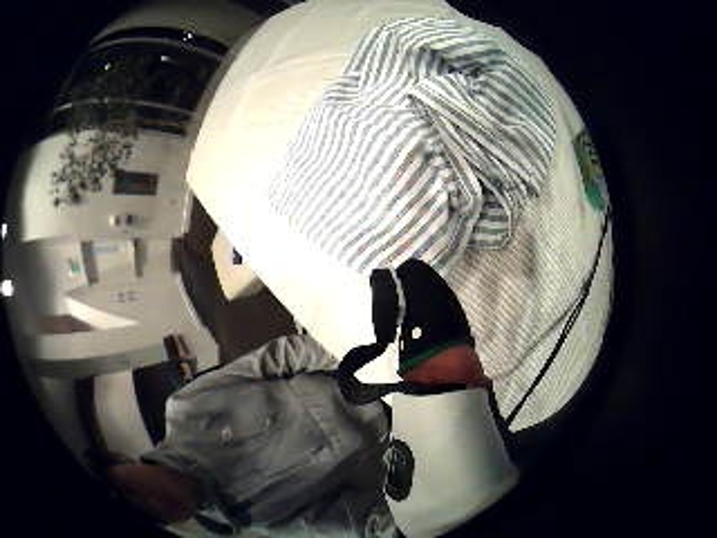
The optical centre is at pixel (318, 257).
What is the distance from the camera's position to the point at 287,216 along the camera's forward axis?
0.228 meters

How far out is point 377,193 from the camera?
5.62 inches

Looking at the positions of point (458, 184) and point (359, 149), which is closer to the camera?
point (458, 184)

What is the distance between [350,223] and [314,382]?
38.2cm

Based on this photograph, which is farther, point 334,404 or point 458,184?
point 334,404

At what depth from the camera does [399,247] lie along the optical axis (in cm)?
13.6

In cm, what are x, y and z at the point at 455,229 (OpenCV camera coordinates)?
(10.5, -2.1, 10.9)

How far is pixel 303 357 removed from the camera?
394mm

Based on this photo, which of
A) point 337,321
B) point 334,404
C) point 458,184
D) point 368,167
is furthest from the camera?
point 334,404

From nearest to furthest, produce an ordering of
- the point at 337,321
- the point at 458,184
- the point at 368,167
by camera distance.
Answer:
the point at 458,184 → the point at 368,167 → the point at 337,321

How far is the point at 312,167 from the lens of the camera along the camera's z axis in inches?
7.38

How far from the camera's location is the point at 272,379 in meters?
0.355

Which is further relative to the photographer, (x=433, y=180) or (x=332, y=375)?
(x=332, y=375)

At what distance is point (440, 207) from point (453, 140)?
0.059 metres

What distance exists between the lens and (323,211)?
183 millimetres

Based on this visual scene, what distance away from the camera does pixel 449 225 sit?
11.2 centimetres

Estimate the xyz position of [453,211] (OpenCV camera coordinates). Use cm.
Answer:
(10.5, -3.5, 11.0)

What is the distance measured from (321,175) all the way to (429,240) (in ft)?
0.419

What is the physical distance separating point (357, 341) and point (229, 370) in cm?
38.6

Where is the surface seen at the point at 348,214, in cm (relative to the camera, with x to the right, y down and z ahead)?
(2.9, -4.2, 16.4)

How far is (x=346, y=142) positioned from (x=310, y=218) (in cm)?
9.1

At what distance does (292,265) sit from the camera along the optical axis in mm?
236

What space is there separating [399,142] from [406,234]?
0.078m
